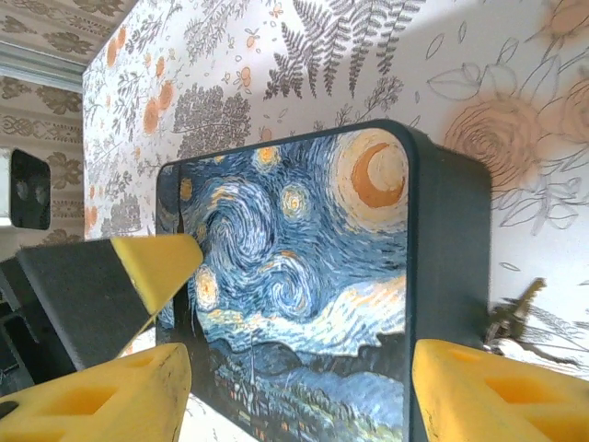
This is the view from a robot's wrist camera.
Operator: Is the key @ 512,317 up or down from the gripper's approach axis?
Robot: The gripper should go down.
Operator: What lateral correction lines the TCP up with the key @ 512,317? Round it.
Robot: Just about 9cm right.
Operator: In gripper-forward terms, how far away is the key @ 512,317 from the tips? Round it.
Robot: Close to 5cm.
